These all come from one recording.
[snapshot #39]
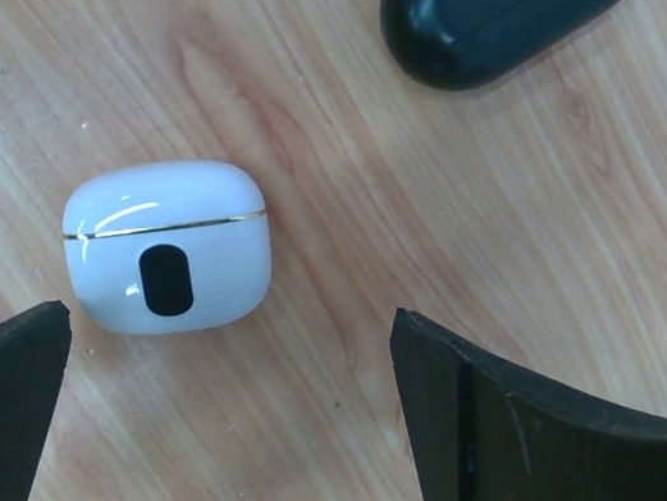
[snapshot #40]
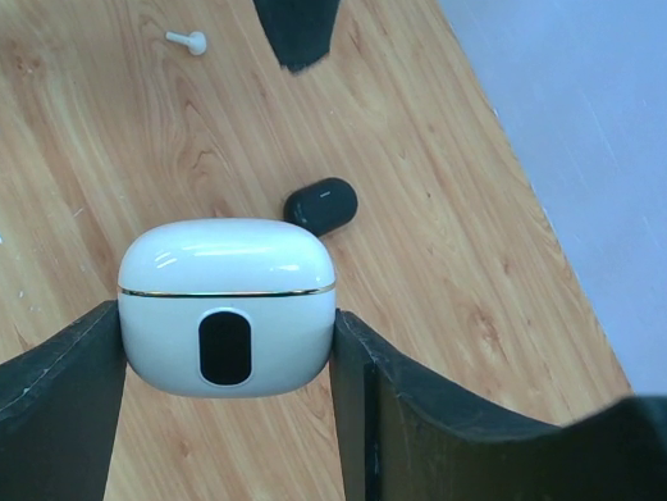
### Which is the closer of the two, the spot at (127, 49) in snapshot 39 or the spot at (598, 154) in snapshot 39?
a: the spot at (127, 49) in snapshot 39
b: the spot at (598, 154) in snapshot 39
a

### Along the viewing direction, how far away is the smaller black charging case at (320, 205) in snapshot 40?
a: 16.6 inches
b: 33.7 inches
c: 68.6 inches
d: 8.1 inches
a

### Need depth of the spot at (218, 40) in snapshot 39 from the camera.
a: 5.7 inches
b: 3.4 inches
a

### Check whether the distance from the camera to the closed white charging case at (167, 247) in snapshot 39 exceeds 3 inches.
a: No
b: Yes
b

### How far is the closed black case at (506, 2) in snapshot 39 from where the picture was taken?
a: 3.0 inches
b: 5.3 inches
b

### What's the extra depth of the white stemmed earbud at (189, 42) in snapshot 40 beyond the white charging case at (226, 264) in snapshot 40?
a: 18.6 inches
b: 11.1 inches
b

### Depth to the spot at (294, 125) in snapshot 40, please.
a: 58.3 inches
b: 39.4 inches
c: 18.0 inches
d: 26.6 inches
c

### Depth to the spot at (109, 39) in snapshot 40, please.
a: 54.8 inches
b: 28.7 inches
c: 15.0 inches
c

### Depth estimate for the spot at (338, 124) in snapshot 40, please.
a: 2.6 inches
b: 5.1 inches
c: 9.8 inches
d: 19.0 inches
d

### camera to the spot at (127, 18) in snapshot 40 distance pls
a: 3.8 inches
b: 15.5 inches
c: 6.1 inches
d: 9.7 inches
b

